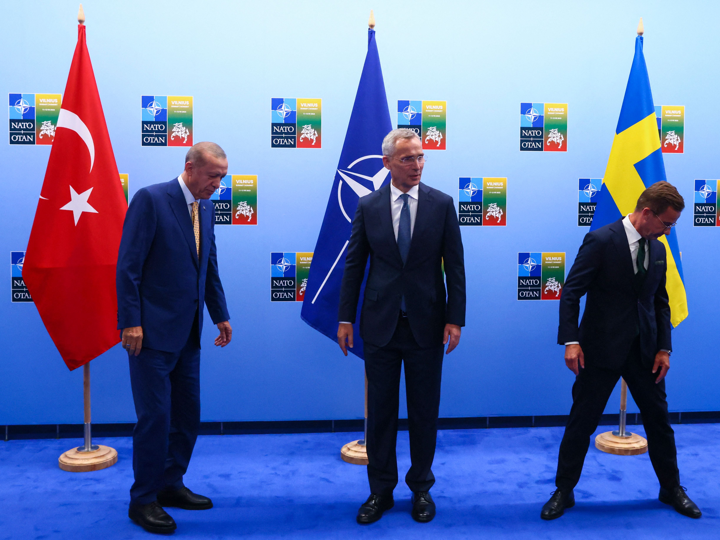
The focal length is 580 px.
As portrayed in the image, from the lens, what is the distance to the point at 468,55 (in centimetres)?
375

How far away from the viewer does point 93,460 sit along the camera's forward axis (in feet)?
10.6

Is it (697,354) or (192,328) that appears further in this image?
(697,354)

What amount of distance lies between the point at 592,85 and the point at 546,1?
0.62 metres

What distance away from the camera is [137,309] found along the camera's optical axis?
8.03 feet

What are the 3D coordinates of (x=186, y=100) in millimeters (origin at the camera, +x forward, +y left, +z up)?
(3649, 1078, 1051)

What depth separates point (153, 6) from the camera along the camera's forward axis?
3.59 meters

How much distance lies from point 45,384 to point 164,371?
1.64 metres

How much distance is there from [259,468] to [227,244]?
1.39 meters

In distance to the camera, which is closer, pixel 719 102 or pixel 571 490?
pixel 571 490

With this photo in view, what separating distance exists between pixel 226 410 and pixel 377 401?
5.05 ft

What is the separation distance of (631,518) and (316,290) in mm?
1925

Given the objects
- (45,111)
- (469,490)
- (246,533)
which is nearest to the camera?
(246,533)

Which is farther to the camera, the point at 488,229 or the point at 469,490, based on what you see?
the point at 488,229

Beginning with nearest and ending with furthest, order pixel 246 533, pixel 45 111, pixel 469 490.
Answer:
1. pixel 246 533
2. pixel 469 490
3. pixel 45 111

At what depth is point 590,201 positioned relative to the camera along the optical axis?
3866 mm

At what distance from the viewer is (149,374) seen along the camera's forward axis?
8.20 ft

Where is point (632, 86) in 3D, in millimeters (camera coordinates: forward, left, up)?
(3488, -1649, 1110)

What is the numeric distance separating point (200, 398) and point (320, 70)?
7.02ft

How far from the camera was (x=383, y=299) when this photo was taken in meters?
2.58

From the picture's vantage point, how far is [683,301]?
347cm

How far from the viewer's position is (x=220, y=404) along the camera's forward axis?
12.5 feet

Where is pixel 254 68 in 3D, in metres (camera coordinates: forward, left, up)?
(3.66, 0.66, 1.25)
